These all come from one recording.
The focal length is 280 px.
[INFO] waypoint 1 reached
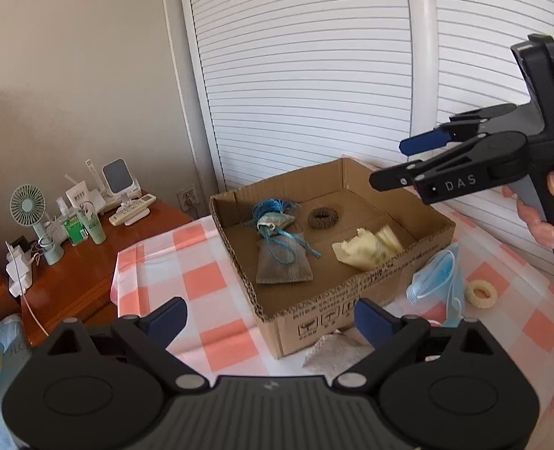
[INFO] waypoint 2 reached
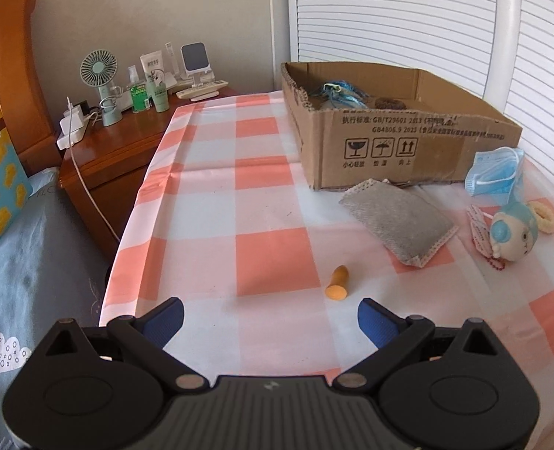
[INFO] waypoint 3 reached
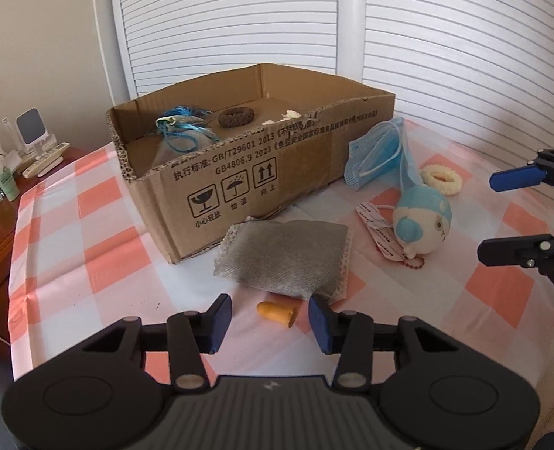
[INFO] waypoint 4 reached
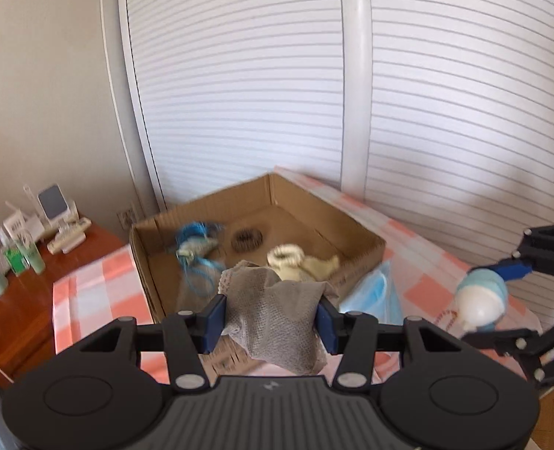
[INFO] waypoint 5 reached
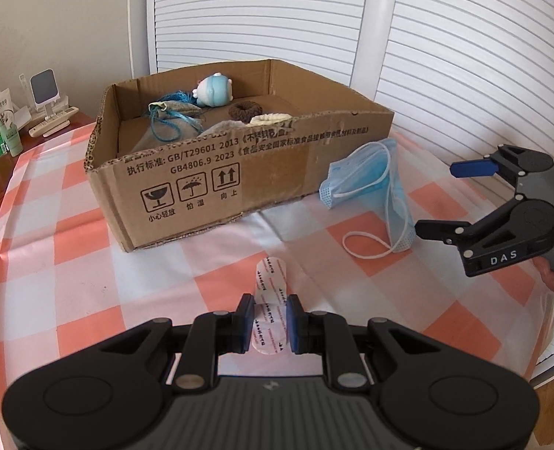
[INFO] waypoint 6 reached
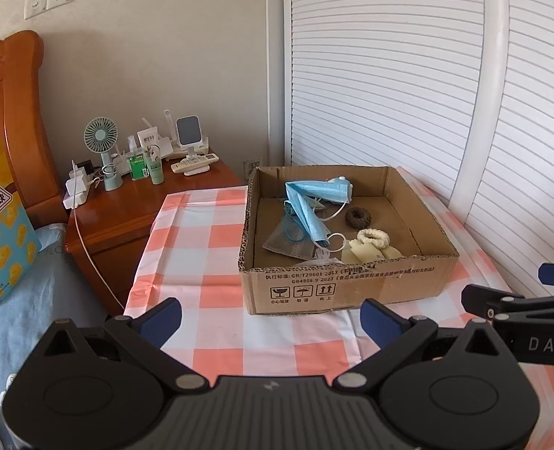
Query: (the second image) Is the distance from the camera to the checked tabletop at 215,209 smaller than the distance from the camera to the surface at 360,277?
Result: No.
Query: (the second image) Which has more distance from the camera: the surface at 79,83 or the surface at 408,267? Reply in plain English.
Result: Farther: the surface at 79,83
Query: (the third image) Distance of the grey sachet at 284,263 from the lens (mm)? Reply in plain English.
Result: 172 mm, roughly.
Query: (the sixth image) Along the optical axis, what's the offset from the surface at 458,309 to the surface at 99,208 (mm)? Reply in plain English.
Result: Around 318 mm deeper.
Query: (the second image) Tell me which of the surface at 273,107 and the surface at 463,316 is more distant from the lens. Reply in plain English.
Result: the surface at 273,107
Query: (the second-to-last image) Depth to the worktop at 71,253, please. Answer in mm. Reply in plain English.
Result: Its depth is about 178 mm.
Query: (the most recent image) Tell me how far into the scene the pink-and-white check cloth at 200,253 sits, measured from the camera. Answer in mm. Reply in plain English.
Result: Roughly 395 mm.
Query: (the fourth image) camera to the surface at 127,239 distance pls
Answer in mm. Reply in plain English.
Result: 982 mm from the camera.
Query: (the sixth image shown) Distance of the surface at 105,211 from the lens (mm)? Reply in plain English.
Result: 596 mm from the camera.
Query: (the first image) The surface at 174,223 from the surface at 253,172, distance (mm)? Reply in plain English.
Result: About 416 mm apart.
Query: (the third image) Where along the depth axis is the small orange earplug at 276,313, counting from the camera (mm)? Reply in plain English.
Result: That's 155 mm.
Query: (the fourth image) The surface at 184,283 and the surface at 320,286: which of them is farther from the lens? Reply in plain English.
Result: The farther one is the surface at 184,283.
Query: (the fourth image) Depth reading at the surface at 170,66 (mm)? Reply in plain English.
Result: About 648 mm.
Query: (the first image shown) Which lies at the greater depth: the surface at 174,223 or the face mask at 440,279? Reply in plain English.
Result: The surface at 174,223.
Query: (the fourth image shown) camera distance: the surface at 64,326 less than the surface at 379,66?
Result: Yes.
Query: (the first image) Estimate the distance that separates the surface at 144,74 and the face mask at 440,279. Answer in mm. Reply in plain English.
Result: Estimated: 967 mm.
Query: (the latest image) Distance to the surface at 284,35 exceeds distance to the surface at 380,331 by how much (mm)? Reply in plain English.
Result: Around 734 mm, I think.
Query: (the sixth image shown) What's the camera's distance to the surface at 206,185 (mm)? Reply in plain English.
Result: 678 mm or so.
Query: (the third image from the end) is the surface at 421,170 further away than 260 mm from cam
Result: Yes.
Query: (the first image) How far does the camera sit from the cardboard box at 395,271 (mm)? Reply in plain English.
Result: It's roughly 260 mm from the lens.
